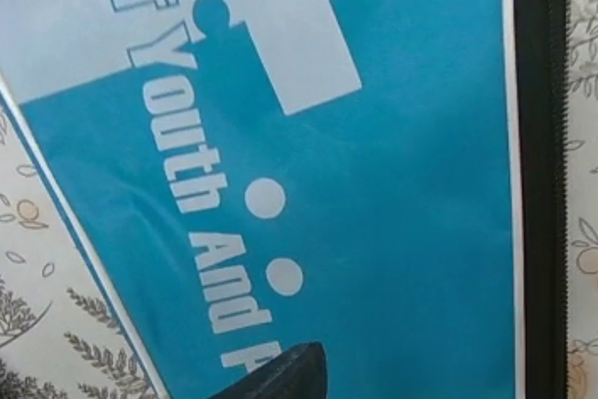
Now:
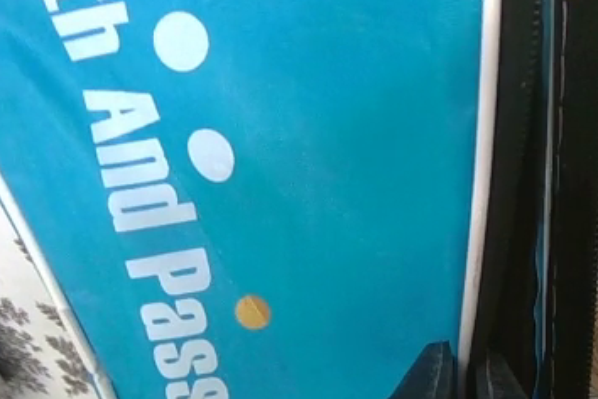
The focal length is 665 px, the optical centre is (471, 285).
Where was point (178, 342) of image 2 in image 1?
out of view
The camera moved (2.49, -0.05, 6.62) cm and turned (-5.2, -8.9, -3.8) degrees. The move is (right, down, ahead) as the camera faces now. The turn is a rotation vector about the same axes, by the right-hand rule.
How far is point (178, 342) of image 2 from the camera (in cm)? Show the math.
In image 1: out of view, so can't triangulate
Estimated depth ≈ 17.0 cm
